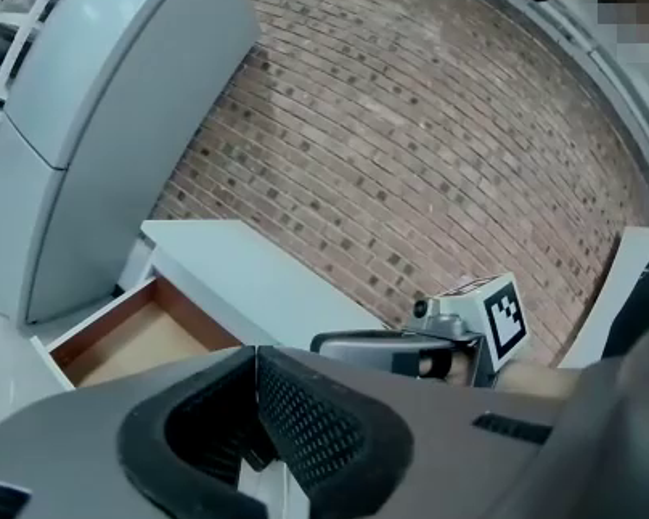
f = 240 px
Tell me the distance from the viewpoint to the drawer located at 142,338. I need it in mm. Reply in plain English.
It's roughly 472 millimetres from the lens.

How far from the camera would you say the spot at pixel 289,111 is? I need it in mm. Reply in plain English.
Roughly 938 millimetres from the viewpoint.

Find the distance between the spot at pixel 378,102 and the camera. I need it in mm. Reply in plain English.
The spot at pixel 378,102 sits about 946 millimetres away.

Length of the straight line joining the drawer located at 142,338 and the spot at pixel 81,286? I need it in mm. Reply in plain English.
Looks like 652 millimetres.

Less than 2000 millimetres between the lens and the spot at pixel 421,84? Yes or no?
yes

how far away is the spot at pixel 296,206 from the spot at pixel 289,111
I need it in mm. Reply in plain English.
Estimated: 425 millimetres.

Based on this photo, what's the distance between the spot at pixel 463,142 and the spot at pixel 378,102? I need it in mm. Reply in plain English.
~415 millimetres

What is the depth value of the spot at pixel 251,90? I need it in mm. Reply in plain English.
I'd say 911 millimetres.

